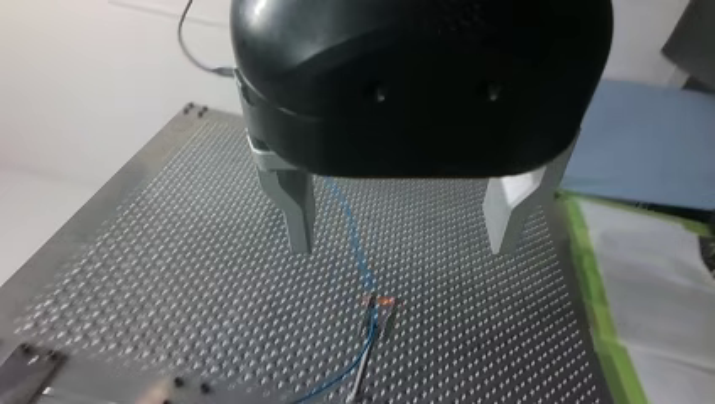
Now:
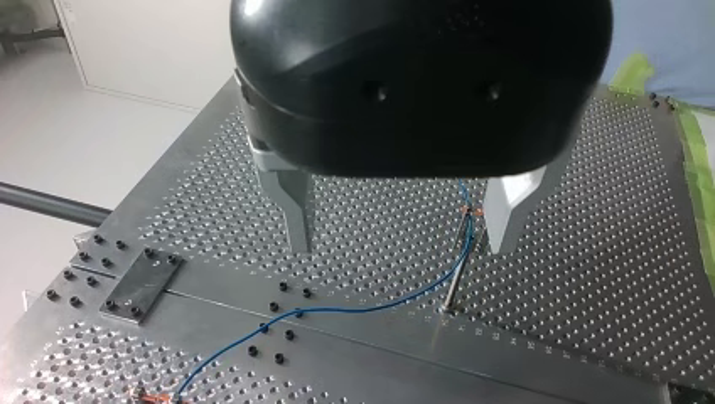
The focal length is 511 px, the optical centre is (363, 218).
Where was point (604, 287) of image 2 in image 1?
[505, 368]
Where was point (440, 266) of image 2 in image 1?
[348, 352]
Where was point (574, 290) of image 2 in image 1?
[477, 372]
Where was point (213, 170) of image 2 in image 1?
[105, 255]
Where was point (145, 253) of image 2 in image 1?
[21, 349]
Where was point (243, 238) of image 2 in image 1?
[135, 328]
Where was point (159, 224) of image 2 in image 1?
[40, 316]
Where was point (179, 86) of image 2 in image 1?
[81, 161]
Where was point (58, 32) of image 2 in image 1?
out of view
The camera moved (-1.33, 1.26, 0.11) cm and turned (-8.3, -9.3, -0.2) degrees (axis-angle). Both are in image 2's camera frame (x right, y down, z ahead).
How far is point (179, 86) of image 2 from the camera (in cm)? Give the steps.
In image 1: (81, 161)
Lens distortion: small
With the camera's turn undone = (81, 161) rotated by (8.3, 9.3, 0.2) degrees = (176, 90)
Parallax in y = 90 - 86 = 4 px, too small to triangulate
Depth by eye ≈ 192.1 cm
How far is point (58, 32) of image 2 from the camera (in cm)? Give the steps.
In image 1: out of view, so can't triangulate
Depth by eye ≈ 214.5 cm
